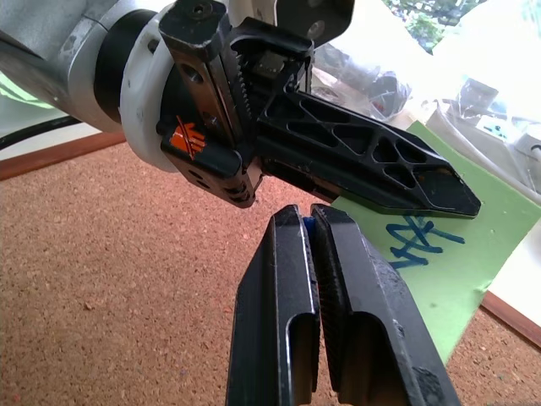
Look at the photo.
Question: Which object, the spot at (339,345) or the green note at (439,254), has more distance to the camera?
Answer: green note at (439,254)

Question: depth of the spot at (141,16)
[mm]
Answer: 121

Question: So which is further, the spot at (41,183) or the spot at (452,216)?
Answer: spot at (41,183)

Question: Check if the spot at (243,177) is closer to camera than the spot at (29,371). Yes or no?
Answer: yes

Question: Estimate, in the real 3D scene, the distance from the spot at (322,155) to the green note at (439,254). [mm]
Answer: 51

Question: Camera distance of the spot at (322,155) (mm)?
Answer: 115

